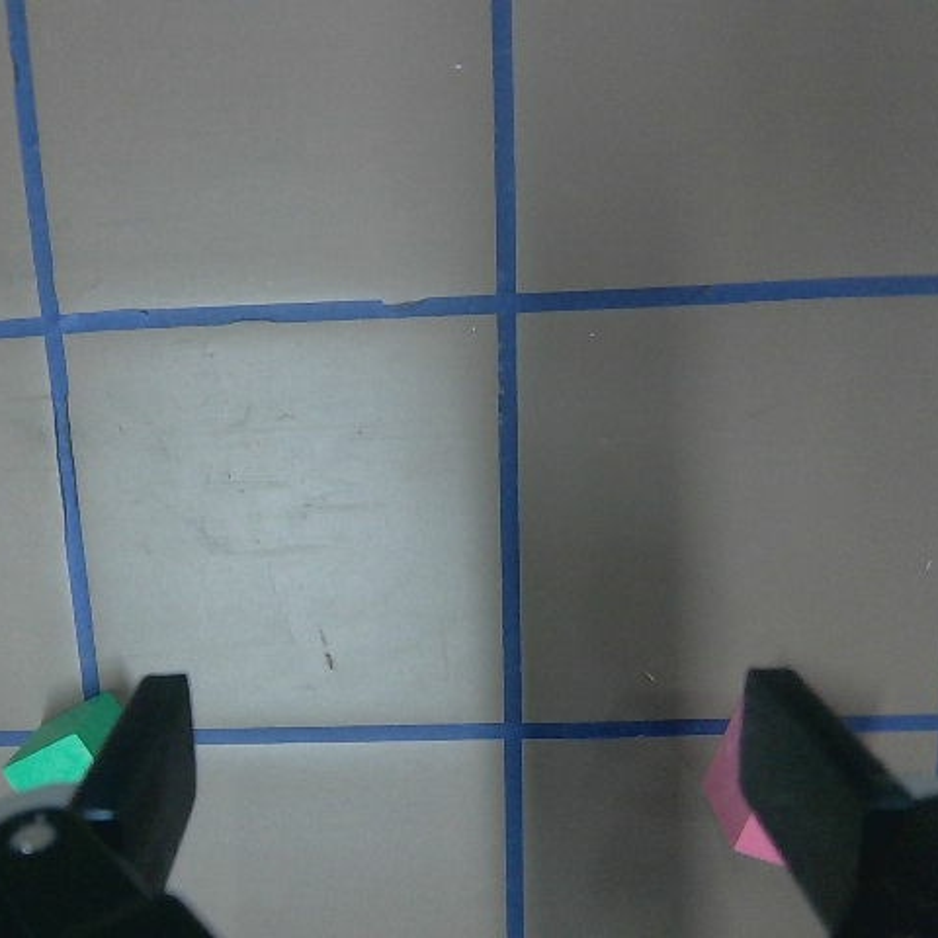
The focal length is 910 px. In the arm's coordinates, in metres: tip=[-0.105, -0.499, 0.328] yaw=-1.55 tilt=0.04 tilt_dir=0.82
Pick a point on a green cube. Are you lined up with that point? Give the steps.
Green cube: pixel (61, 751)
Spot straight below the gripper: (456, 428)
Offset right in the picture ~ -0.214 m
Offset up in the picture ~ -0.167 m
Picture right, in the arm's axes = (cos(yaw), sin(yaw)) = (cos(-1.55), sin(-1.55)) = (0.021, -1.000)
Picture up, in the arm's axes = (-sin(yaw), cos(yaw)) = (1.000, 0.021)
Move = offset right * picture right + offset up * picture up = -0.214 * (0.021, -1.000) + (-0.167) * (1.000, 0.021) = (-0.171, 0.210) m
New position = tip + move = (-0.105, -0.499) + (-0.171, 0.210) = (-0.276, -0.289) m
Distance to move = sqrt((-0.171)**2 + 0.210**2) = 0.271 m
Lined up (within 0.02 m)? 0.271 >= 0.02, so no
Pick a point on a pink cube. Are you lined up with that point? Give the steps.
Pink cube: pixel (722, 786)
Spot straight below the gripper: (456, 428)
Offset right in the picture ~ 0.142 m
Offset up in the picture ~ -0.196 m
Picture right, in the arm's axes = (cos(yaw), sin(yaw)) = (cos(-1.55), sin(-1.55)) = (0.021, -1.000)
Picture up, in the arm's axes = (-sin(yaw), cos(yaw)) = (1.000, 0.021)
Move = offset right * picture right + offset up * picture up = 0.142 * (0.021, -1.000) + (-0.196) * (1.000, 0.021) = (-0.193, -0.146) m
New position = tip + move = (-0.105, -0.499) + (-0.193, -0.146) = (-0.298, -0.645) m
Distance to move = sqrt((-0.193)**2 + (-0.146)**2) = 0.242 m
Lined up (within 0.02 m)? 0.242 >= 0.02, so no
